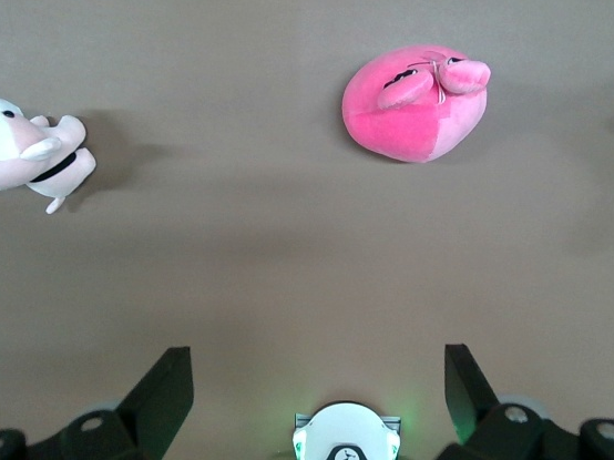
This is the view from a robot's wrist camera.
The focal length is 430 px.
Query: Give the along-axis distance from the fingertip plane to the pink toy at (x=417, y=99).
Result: 33 centimetres in the pointing direction.
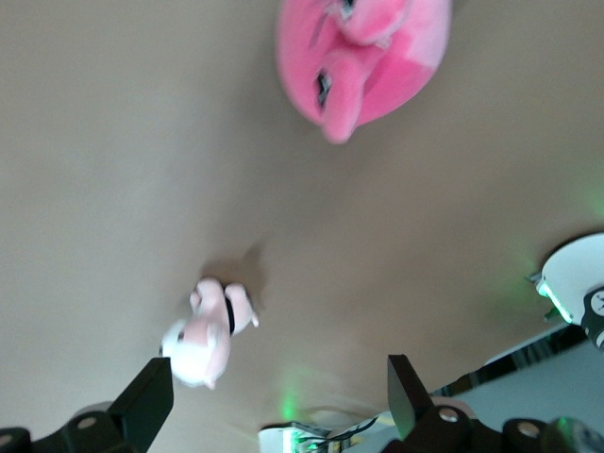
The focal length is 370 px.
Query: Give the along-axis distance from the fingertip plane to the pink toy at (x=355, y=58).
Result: 12 centimetres in the pointing direction.
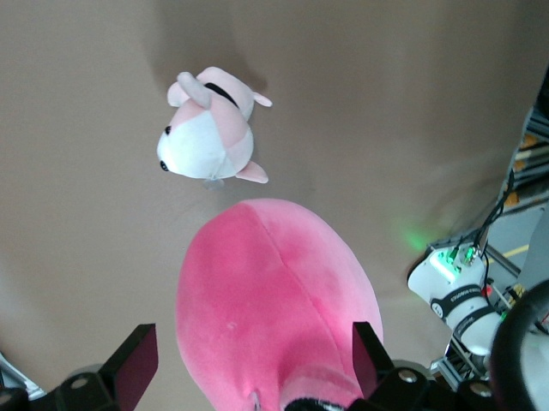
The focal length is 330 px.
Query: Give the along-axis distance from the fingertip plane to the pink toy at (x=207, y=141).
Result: 21 centimetres in the pointing direction.
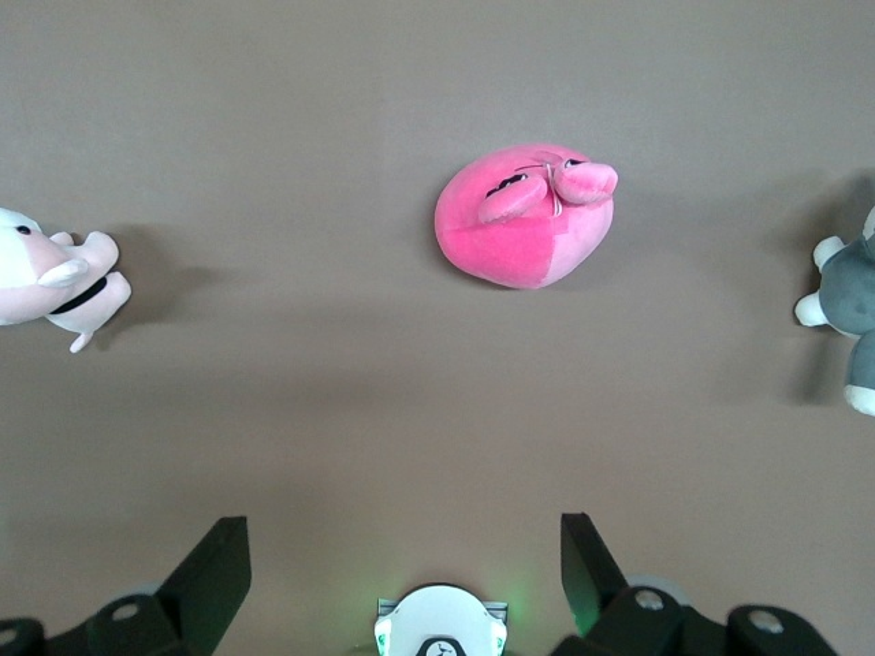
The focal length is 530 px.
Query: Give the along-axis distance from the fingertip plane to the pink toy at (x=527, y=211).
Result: 33 centimetres in the pointing direction.
